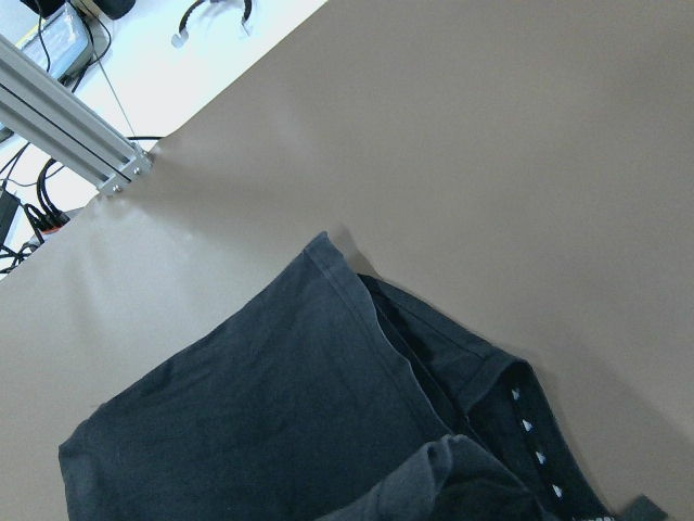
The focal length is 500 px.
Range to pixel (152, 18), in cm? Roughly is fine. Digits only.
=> 92
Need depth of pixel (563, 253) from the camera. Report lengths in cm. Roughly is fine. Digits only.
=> 37
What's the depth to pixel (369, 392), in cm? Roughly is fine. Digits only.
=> 37
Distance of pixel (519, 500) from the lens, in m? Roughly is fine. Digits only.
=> 0.30
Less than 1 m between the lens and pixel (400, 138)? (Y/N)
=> Y
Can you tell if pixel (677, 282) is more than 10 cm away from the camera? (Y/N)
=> Y
